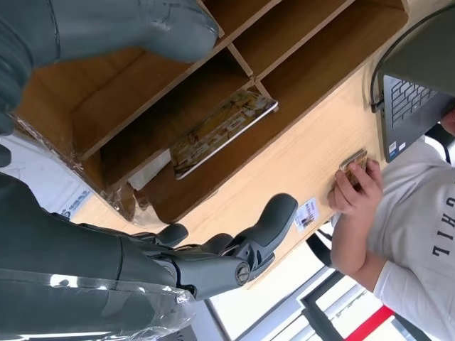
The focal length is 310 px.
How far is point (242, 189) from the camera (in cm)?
43.4
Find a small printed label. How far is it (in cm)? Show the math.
Position in the image: (308, 212)
Edges: (295, 224), (317, 206)
Apparent size = sqrt((317 - 295)^2 + (224 - 206)^2) = 28 px
Real size ≈ 5.4 cm
Distance from the camera = focal length * real size / apparent size = 310 * 5.4 / 28 = 59.8 cm
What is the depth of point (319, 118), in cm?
42.6
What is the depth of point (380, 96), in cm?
45.6
